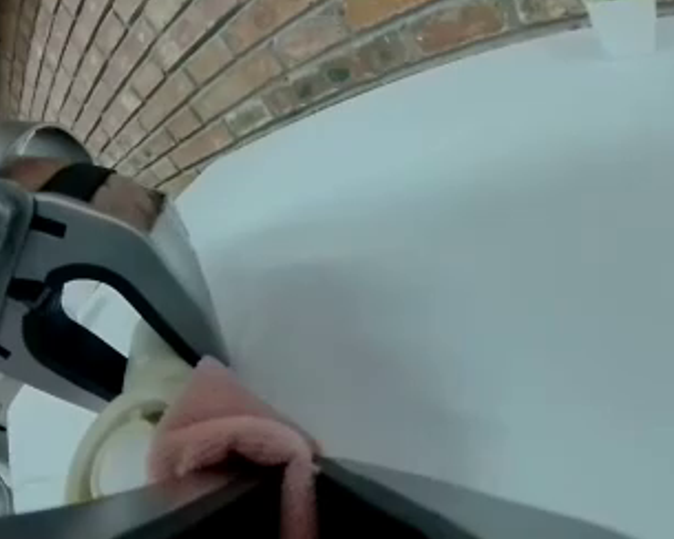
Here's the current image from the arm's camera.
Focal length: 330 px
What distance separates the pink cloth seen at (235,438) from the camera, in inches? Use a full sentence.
Along the camera's viewing axis, the pink cloth seen at (235,438) is 3.8 inches out.

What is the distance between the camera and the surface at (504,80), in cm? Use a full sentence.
The surface at (504,80) has a depth from the camera of 25.9 centimeters.

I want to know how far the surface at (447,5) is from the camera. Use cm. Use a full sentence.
The camera is separated from the surface at (447,5) by 31.0 centimeters.

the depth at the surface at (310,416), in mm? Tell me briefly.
The surface at (310,416) sits 131 millimeters from the camera.

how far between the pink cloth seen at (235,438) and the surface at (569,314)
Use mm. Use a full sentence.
The straight-line distance between the pink cloth seen at (235,438) and the surface at (569,314) is 122 millimeters.

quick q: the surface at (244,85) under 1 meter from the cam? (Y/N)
Y.

